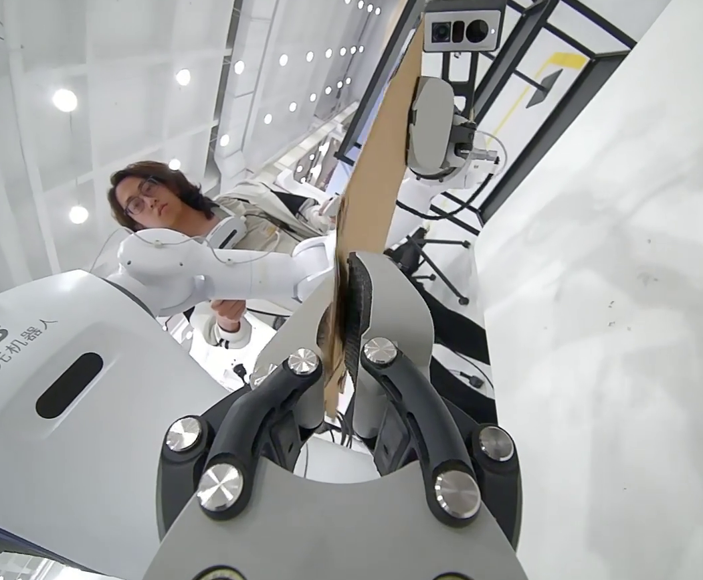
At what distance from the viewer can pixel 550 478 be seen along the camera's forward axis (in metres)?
0.275

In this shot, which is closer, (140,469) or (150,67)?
(140,469)

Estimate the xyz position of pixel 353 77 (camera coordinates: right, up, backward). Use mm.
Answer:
(-5, 3774, -5522)

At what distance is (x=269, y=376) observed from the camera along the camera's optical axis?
0.277 ft

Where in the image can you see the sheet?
(379,147)

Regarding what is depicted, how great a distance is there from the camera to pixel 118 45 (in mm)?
2551

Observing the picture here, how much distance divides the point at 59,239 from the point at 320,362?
4021 millimetres

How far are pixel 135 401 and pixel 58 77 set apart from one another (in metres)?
3.350

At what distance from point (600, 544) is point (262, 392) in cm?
27.6

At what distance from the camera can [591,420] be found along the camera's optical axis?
0.865ft

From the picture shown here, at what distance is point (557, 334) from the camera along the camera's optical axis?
0.344 meters

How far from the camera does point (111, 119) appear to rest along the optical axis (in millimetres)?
2860

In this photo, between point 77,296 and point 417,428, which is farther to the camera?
point 77,296

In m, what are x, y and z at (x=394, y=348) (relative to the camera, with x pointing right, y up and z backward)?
(0.011, -0.016, -0.087)

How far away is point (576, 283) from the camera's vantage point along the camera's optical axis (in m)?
0.349

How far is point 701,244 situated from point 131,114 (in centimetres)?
405.8

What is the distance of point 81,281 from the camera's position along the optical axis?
0.372 metres

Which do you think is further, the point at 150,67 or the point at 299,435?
the point at 150,67
